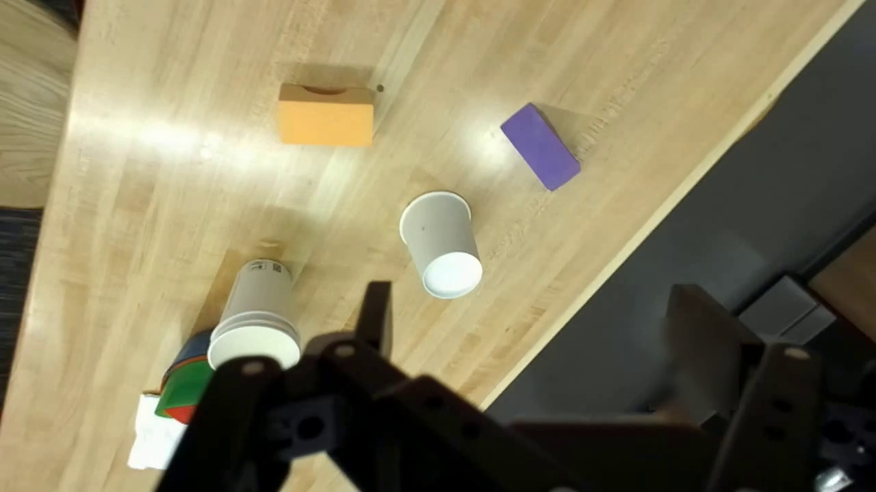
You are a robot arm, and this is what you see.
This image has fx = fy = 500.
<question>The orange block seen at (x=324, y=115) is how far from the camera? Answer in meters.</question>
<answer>about 0.411 meters</answer>
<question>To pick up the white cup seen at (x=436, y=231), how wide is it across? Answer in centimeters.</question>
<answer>about 6.4 centimeters</answer>
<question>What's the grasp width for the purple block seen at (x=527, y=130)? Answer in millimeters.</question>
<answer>about 37 millimeters</answer>
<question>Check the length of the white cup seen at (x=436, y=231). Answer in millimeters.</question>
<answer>about 112 millimeters</answer>
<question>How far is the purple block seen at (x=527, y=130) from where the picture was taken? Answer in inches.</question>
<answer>about 19.2 inches</answer>
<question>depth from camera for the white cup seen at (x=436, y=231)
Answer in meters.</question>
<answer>about 0.482 meters</answer>
